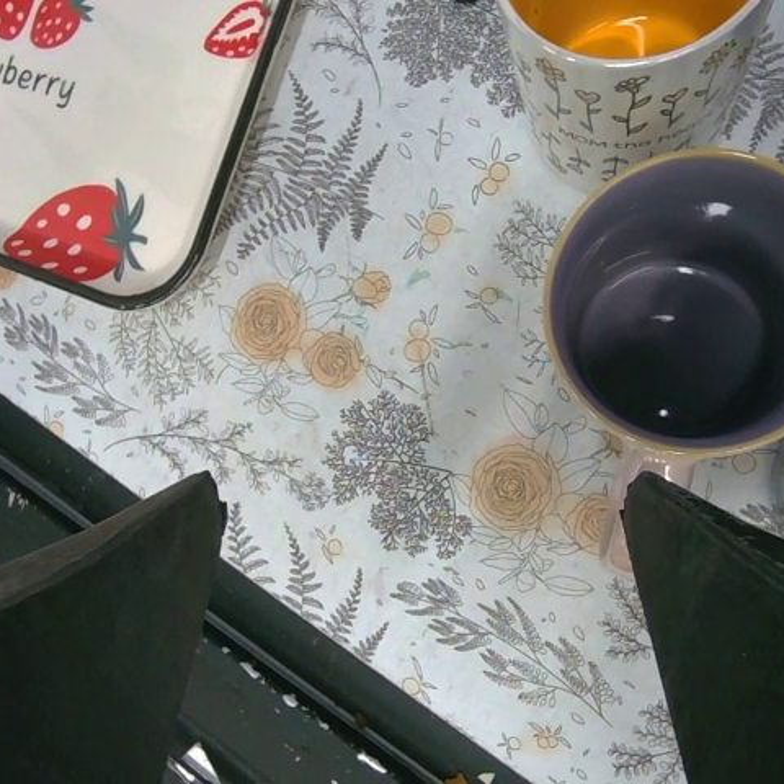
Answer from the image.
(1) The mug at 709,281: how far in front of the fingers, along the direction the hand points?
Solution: 14.6cm
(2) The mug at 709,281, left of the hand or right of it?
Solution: Right
